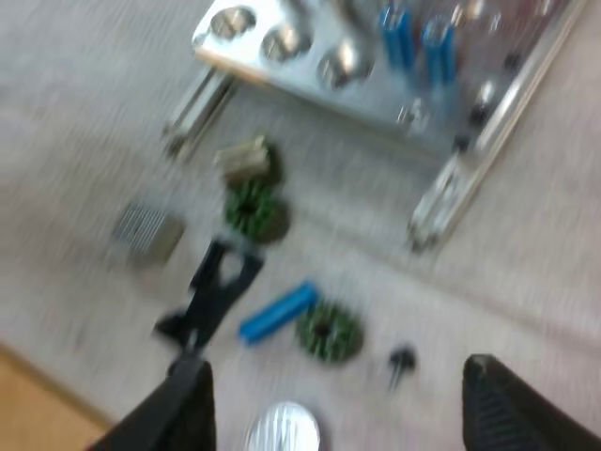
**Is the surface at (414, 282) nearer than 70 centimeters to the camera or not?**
Yep.

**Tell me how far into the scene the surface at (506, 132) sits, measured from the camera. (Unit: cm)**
39.6 centimeters.

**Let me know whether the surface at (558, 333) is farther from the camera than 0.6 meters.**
Nope.

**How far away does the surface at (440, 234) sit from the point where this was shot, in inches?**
15.3 inches.

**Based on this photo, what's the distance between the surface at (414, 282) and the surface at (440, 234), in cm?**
3.9 centimeters.

